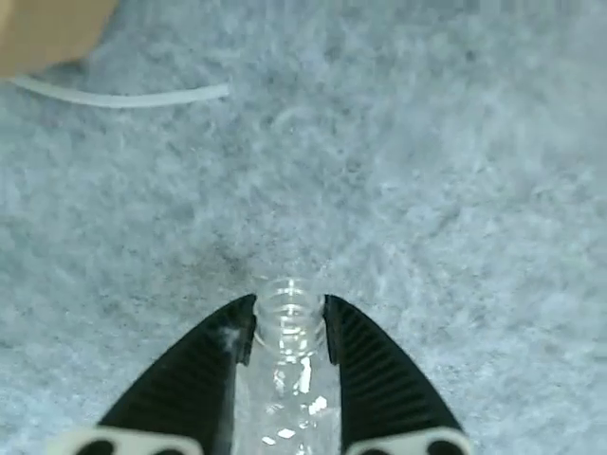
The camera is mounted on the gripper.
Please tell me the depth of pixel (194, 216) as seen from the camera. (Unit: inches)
5.3 in.
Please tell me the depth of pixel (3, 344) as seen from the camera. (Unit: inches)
6.8 in.
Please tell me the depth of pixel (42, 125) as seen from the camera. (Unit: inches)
5.0 in.
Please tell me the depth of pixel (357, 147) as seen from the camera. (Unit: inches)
4.7 in.
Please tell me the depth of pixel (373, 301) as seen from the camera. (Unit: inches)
5.6 in.
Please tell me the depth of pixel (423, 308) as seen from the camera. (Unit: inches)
5.6 in.
